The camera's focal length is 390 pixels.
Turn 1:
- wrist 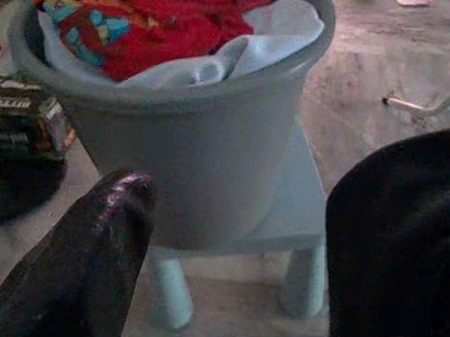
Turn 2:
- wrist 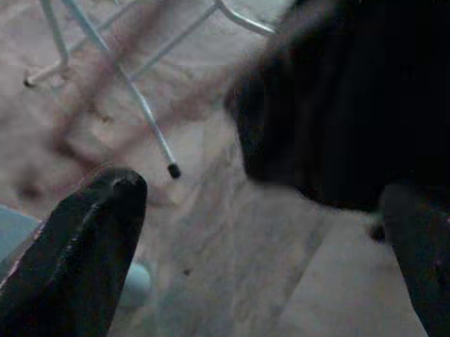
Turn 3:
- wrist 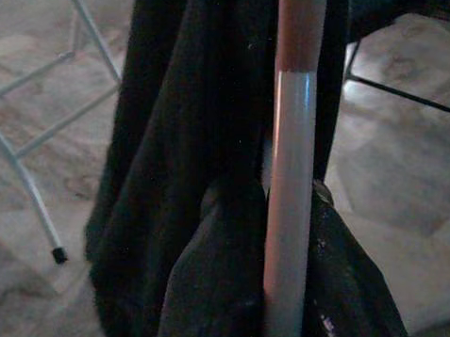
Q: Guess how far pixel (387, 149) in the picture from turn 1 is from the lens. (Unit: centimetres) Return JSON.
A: {"estimate_cm": 7.6}
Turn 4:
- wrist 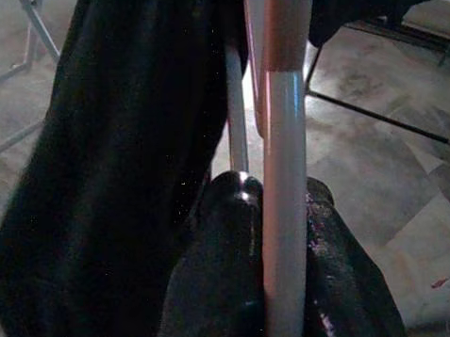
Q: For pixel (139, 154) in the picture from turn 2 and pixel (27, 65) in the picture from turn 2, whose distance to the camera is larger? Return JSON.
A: {"estimate": "pixel (27, 65) in the picture from turn 2"}
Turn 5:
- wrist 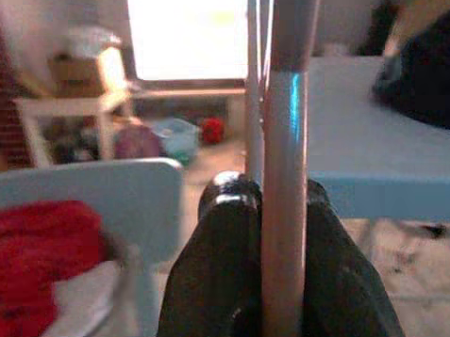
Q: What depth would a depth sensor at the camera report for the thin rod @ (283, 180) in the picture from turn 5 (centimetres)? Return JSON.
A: {"estimate_cm": 6.0}
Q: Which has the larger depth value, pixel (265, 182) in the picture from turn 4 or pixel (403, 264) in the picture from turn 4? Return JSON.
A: {"estimate": "pixel (403, 264) in the picture from turn 4"}
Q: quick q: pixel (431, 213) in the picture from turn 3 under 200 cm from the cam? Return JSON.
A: {"estimate": true}
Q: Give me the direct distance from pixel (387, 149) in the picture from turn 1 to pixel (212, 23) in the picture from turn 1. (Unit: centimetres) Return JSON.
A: {"estimate_cm": 28.9}
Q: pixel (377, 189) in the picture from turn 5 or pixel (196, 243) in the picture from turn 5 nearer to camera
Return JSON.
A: {"estimate": "pixel (196, 243) in the picture from turn 5"}
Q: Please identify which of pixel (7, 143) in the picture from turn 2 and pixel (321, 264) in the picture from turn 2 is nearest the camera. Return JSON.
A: {"estimate": "pixel (321, 264) in the picture from turn 2"}
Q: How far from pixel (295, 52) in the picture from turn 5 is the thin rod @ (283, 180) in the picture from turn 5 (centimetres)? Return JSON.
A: {"estimate_cm": 2.1}
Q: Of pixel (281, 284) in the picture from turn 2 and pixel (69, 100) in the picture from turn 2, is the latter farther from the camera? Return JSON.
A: {"estimate": true}
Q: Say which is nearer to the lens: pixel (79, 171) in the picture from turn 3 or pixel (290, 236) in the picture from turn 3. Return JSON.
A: {"estimate": "pixel (290, 236) in the picture from turn 3"}
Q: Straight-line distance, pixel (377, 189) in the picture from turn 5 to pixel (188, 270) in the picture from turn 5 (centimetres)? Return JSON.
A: {"estimate_cm": 24.9}
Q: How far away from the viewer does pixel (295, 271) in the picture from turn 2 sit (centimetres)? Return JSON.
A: {"estimate_cm": 76.8}
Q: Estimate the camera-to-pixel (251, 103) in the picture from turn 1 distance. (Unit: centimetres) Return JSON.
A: {"estimate_cm": 30.8}
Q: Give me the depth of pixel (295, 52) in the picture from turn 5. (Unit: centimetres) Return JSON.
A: {"estimate_cm": 6.0}
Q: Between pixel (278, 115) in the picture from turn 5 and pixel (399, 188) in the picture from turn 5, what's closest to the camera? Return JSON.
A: {"estimate": "pixel (278, 115) in the picture from turn 5"}
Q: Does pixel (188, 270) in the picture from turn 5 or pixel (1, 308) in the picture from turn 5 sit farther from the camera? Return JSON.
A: {"estimate": "pixel (1, 308) in the picture from turn 5"}
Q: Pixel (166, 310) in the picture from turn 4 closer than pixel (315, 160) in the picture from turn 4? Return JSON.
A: {"estimate": true}
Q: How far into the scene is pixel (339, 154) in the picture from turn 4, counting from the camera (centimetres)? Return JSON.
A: {"estimate_cm": 118.8}
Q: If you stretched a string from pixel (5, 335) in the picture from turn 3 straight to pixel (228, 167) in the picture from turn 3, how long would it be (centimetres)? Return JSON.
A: {"estimate_cm": 84.9}
